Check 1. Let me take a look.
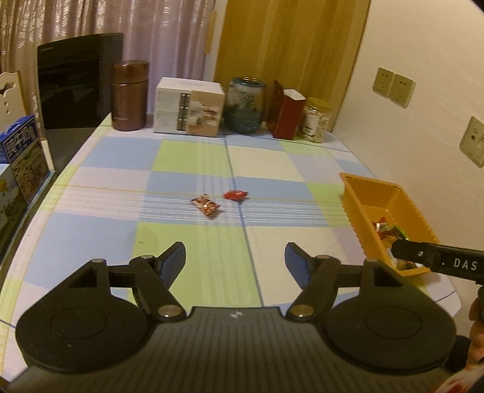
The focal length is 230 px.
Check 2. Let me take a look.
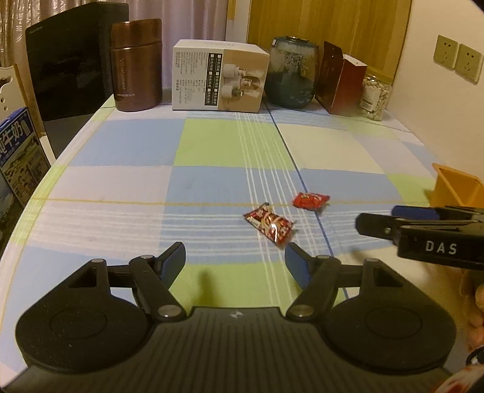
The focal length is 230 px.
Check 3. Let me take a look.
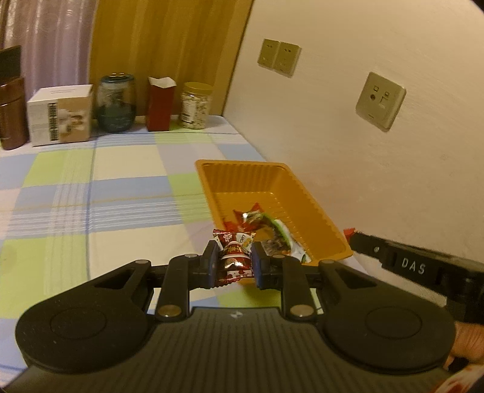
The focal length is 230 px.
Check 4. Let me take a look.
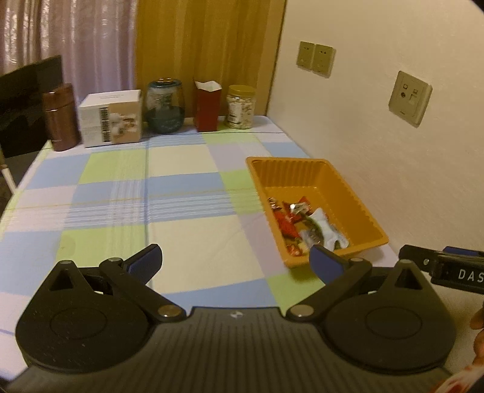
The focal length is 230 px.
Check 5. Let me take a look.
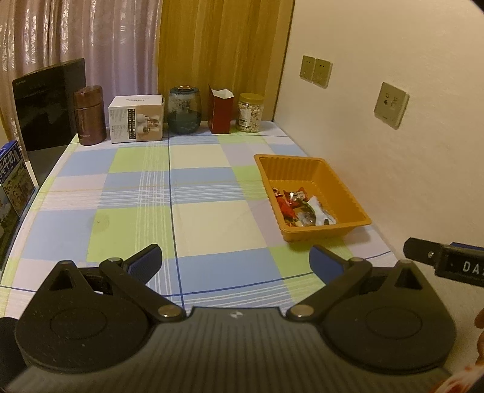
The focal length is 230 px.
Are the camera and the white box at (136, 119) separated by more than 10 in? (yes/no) yes
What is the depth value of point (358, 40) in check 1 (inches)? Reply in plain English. That's 23.9 in.
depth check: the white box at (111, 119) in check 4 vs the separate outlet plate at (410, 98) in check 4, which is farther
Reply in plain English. That's the white box.
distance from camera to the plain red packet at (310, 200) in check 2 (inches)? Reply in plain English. 10.0 in from the camera.
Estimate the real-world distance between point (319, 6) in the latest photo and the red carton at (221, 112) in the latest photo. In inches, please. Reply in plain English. It comes to 21.1 in.
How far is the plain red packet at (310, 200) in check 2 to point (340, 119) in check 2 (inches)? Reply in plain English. Roughly 12.9 in.
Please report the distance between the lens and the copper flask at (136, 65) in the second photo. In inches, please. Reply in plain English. Somewhere near 14.0 in.
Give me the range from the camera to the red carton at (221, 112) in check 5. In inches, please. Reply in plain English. Estimated at 29.6 in.
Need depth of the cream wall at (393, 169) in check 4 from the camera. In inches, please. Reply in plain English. It's 15.0 in away.
